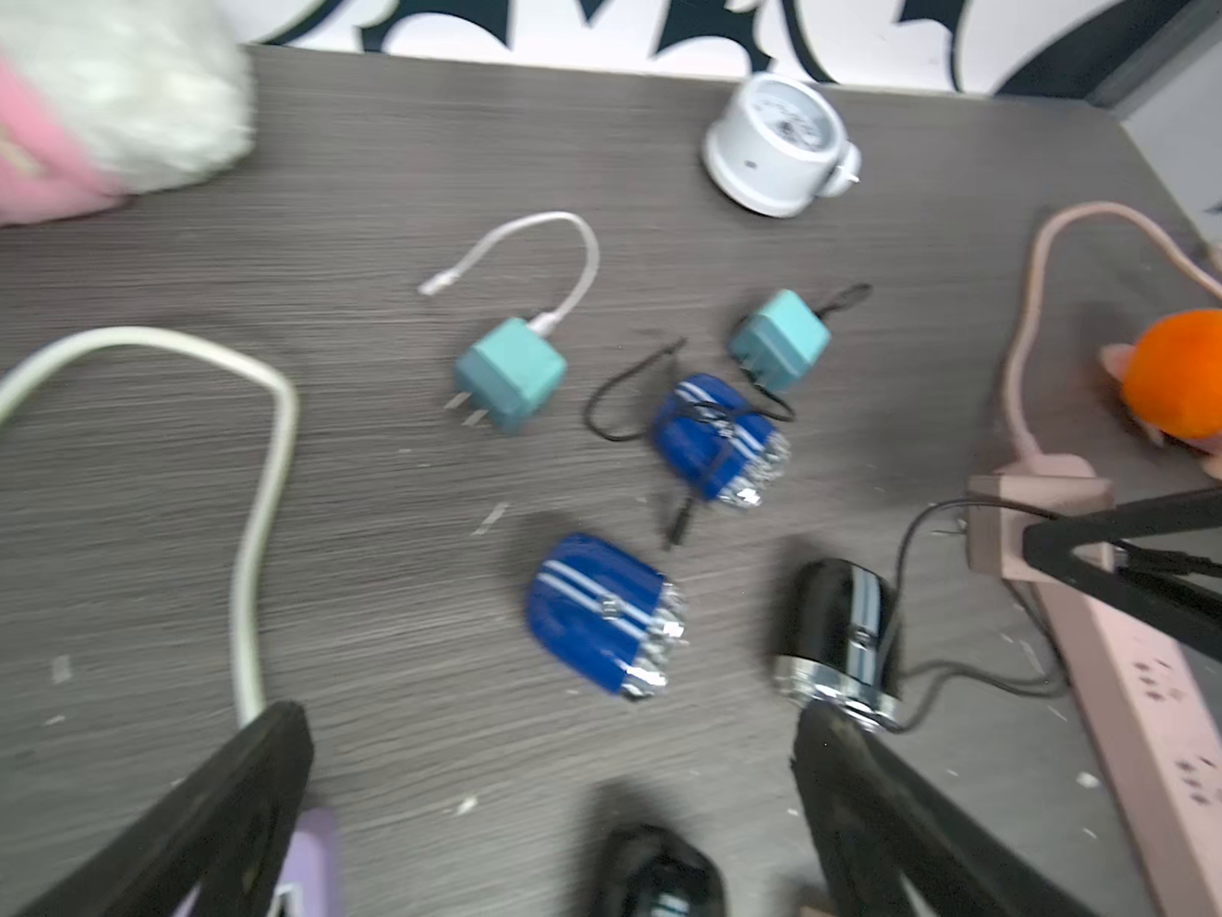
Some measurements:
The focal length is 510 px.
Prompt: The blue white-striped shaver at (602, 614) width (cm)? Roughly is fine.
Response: That'd be about 7cm.

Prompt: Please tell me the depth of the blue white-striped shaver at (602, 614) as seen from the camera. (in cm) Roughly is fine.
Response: I'd say 22cm.

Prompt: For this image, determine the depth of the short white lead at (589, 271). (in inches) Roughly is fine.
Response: It's about 13in away.

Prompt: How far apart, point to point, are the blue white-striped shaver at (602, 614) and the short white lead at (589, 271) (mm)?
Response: Around 210mm, point to point.

